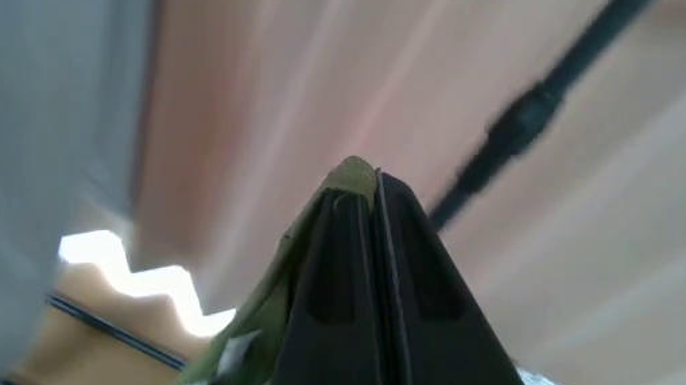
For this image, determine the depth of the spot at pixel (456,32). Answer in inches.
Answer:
19.0 in
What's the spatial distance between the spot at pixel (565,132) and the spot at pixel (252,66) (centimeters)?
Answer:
40.0 cm
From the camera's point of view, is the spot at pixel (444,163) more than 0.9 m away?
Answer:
Nope
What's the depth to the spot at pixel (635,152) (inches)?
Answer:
21.5 in
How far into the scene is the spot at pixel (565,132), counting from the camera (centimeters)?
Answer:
54.6 cm
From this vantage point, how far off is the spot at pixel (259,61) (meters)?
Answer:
0.549 m
